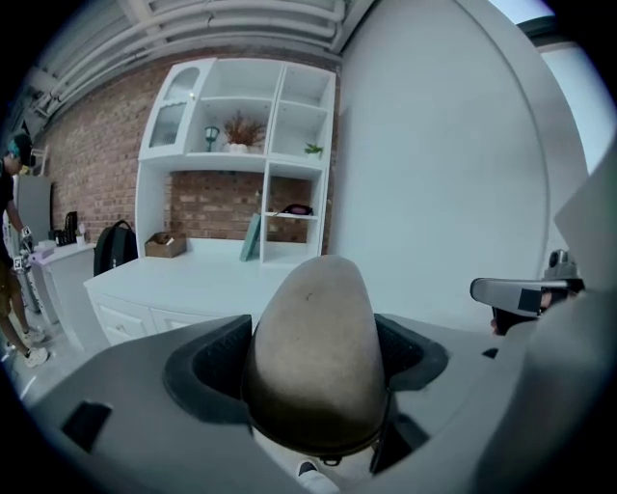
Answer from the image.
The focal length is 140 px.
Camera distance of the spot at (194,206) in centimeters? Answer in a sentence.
From the viewpoint of this photo, the spot at (194,206) is 79.6 cm away.
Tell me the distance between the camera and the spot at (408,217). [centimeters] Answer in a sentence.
The distance from the camera to the spot at (408,217) is 45.3 cm.
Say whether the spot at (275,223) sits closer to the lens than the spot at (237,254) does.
no
